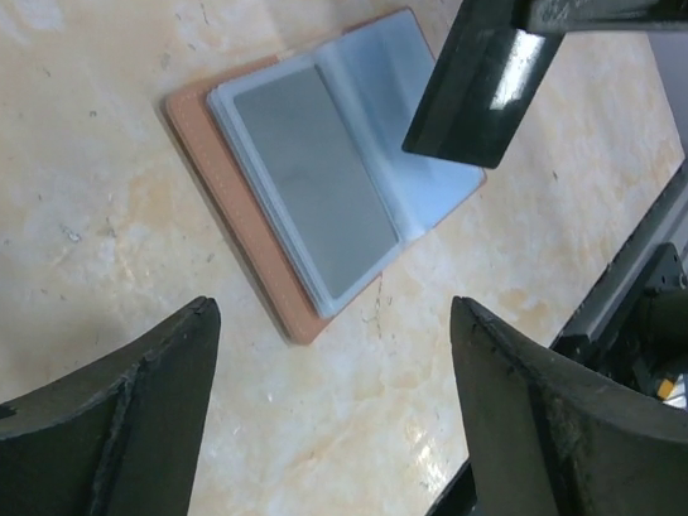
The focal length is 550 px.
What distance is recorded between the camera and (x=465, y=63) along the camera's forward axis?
0.682ft

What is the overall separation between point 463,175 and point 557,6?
0.313 feet

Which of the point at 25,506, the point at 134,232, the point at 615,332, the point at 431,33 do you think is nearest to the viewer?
the point at 25,506

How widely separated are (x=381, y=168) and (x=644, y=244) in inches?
12.79

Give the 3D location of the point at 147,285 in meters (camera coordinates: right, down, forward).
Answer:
(-0.064, 0.009, 0.177)

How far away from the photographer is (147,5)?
0.188 meters

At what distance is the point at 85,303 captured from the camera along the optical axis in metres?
0.164

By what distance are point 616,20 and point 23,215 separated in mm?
223

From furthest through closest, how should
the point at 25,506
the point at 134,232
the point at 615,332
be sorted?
the point at 615,332 > the point at 134,232 > the point at 25,506

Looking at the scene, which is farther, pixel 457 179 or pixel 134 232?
pixel 457 179

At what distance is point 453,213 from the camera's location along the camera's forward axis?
0.292m

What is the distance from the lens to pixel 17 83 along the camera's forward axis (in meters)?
0.157

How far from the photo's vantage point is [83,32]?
17.2 cm

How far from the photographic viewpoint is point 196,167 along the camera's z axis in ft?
0.636

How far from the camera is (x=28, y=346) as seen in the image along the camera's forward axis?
15.3 centimetres

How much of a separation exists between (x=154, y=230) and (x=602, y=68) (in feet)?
1.381

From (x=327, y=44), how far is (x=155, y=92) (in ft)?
0.264

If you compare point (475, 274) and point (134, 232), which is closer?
point (134, 232)

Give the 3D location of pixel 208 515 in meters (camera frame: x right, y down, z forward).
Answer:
(-0.045, 0.086, 0.183)

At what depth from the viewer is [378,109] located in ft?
0.799

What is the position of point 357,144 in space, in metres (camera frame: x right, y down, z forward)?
(0.006, -0.049, 0.235)

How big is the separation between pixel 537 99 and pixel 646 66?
24.3cm

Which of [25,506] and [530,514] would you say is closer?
[25,506]
